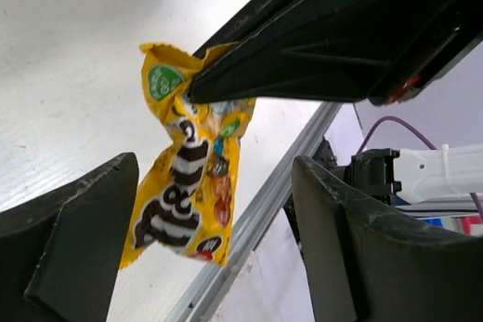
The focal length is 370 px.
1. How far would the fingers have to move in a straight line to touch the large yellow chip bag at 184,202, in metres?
0.020
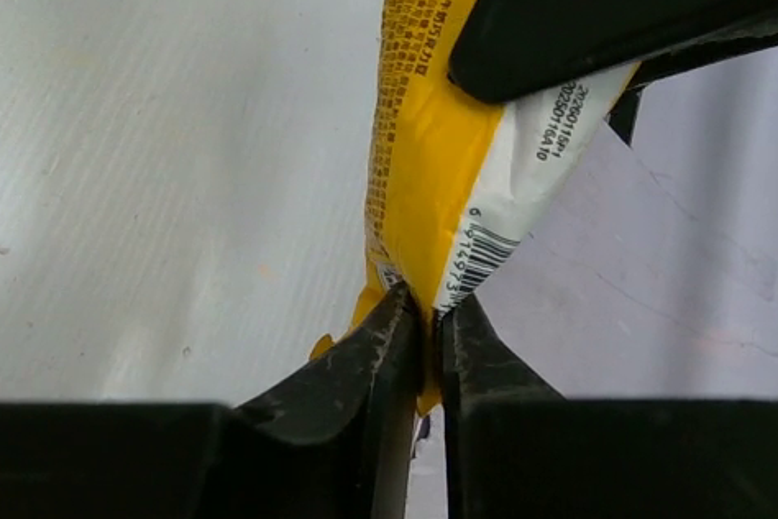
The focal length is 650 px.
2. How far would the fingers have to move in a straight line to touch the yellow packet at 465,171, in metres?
0.039
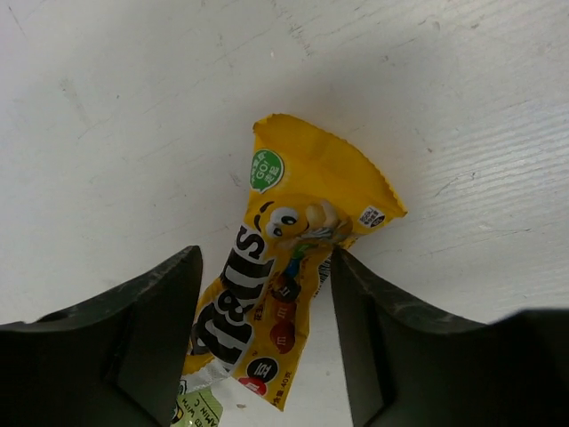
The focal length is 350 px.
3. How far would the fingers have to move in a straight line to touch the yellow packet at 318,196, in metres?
0.042
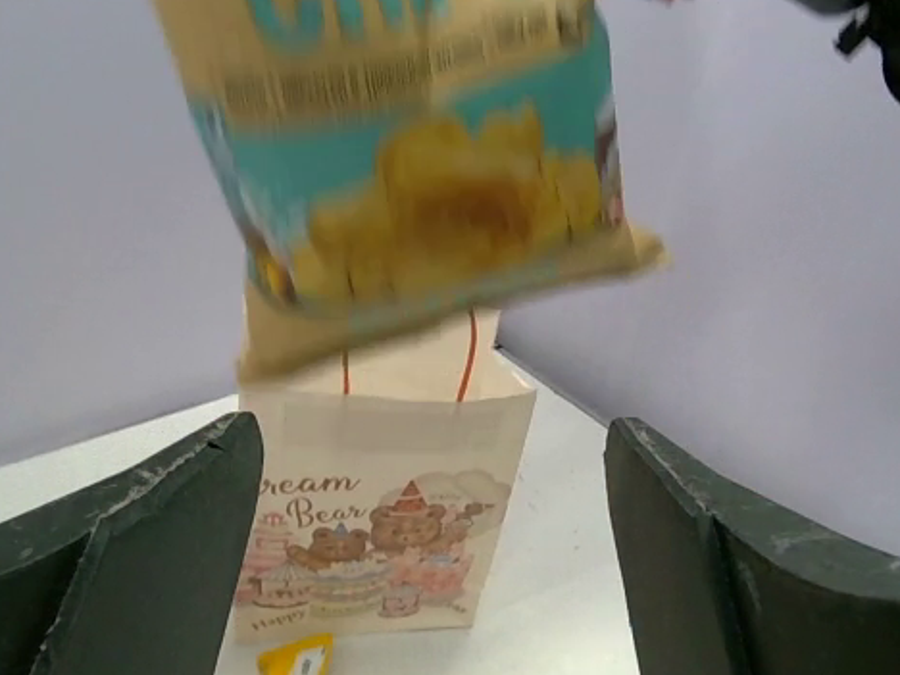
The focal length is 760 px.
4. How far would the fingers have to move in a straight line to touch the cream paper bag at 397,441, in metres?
0.374
